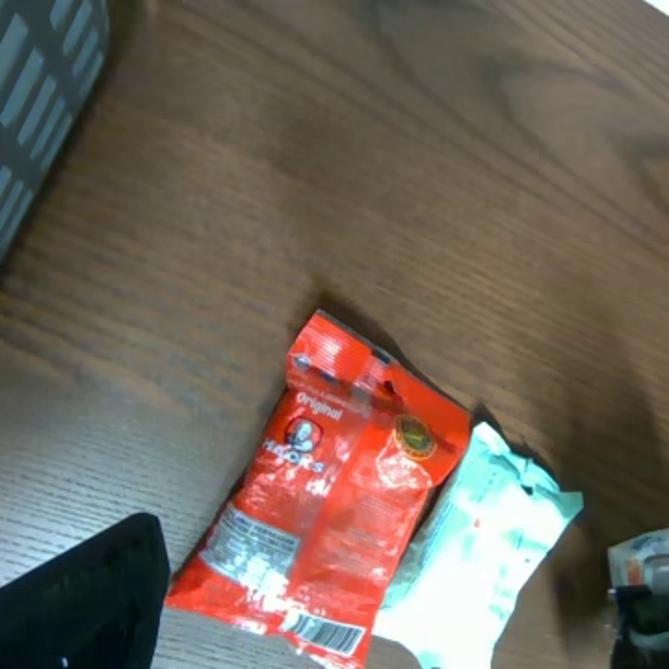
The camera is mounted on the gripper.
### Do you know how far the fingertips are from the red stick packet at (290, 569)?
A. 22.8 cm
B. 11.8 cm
A

